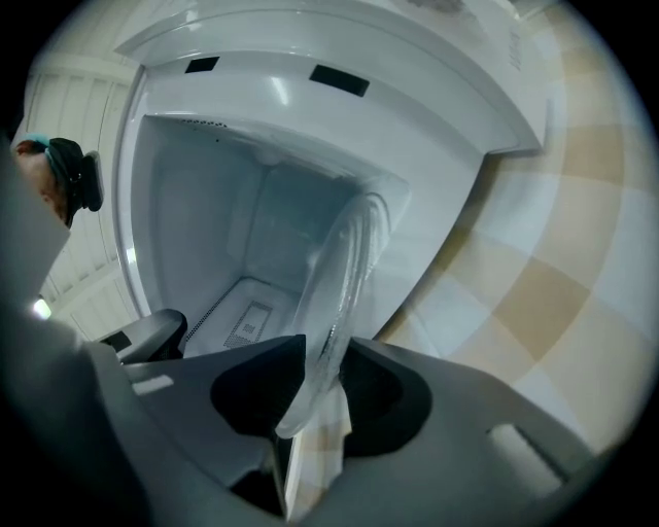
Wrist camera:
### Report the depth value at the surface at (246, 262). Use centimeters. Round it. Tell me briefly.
Measured from the camera, the surface at (246, 262) is 36 centimeters away.

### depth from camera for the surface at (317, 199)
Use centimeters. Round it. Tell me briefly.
The surface at (317, 199) has a depth from the camera of 29 centimeters.

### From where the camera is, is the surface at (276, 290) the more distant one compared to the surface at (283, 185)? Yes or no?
Yes.

